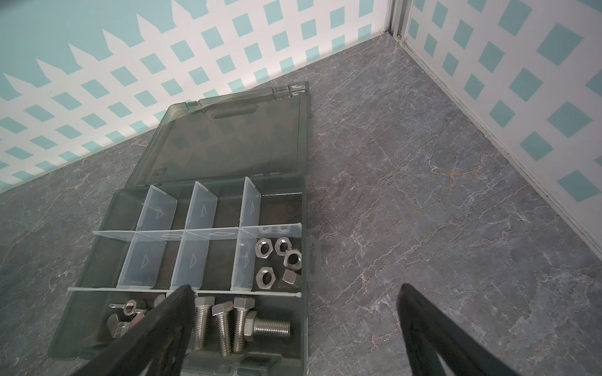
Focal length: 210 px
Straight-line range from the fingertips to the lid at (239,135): 13 inches.
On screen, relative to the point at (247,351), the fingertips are higher.
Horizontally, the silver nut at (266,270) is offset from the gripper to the left.
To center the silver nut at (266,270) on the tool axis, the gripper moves 1 inch to the left and 5 inches down.
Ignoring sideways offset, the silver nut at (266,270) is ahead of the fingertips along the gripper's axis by 5 inches.
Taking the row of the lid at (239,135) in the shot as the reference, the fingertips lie below it.
